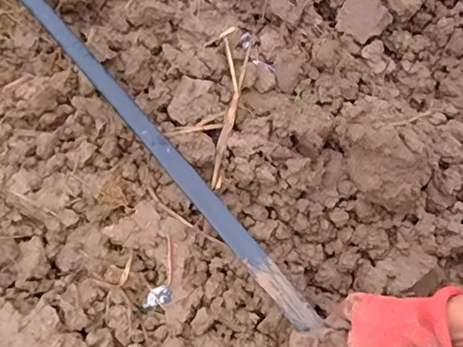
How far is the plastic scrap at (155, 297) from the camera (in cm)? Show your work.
Endpoints: (144, 301), (171, 300)
Actual size ≈ 3.0 cm
Apparent size = √((171 - 144)² + (301 - 300)²) = 27 px
Focal length ≈ 480 px
Depth = focal length · actual size / apparent size = 480 · 3.0 / 27 = 53.3 cm
